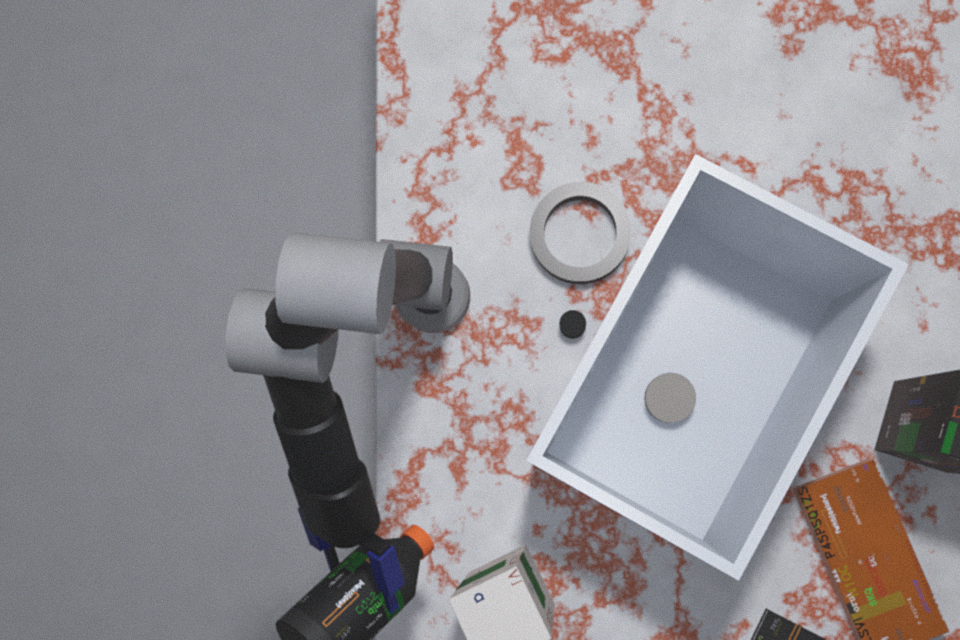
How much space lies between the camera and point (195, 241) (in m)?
1.868

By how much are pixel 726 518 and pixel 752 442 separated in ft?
0.354

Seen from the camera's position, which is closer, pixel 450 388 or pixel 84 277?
pixel 450 388

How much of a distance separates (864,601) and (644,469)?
0.813 ft

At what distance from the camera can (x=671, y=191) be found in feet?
3.813

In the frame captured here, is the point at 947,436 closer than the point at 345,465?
No

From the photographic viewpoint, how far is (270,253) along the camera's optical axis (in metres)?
1.855

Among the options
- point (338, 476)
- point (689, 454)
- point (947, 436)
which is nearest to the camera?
point (338, 476)

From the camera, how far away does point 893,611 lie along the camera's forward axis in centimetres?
107.3

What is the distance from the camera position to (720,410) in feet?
3.709

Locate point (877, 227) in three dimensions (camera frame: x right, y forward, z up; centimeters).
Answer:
(41.4, 114.0, 9.6)

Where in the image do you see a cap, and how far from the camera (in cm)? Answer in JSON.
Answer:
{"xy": [572, 324], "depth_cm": 113.3}

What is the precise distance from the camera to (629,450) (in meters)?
1.134

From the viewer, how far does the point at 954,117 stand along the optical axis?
114.6 cm

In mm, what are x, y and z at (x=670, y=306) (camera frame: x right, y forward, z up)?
(200, 1146, 14)

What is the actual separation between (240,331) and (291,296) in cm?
7.9

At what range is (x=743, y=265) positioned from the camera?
1.145 m

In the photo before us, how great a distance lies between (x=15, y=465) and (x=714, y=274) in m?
1.285
